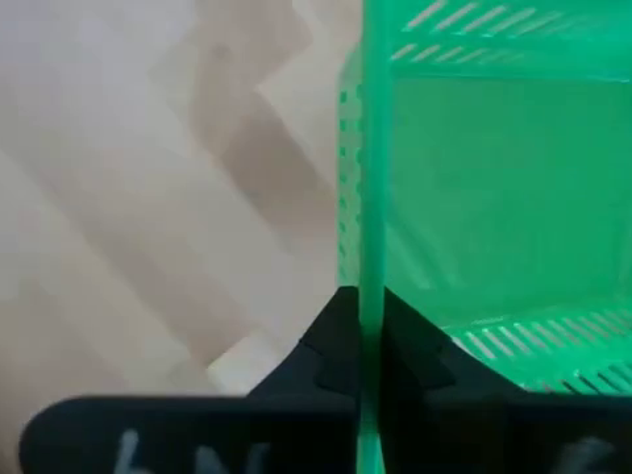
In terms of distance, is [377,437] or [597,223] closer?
[377,437]

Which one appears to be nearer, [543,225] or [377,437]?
[377,437]

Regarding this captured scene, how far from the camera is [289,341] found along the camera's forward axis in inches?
11.04

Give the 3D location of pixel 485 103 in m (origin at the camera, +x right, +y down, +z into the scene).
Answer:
(0.078, -0.062, 0.196)

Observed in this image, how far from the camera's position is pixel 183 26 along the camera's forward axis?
9.48 inches

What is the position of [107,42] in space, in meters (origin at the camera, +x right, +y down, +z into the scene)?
(-0.118, -0.109, 0.236)

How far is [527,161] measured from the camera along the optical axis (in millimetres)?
213

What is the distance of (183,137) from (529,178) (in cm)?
19.4

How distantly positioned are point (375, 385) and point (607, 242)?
21.9 cm

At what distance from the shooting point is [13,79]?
0.231 metres

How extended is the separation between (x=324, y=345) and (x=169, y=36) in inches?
9.09

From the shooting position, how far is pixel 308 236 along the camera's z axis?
27.2 cm

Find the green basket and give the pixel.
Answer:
(365, 198)

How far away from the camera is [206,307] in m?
0.268

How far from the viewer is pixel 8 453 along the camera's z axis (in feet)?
0.845

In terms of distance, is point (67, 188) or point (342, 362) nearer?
point (342, 362)

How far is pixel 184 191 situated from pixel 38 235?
0.288 ft

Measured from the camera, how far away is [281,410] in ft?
0.108
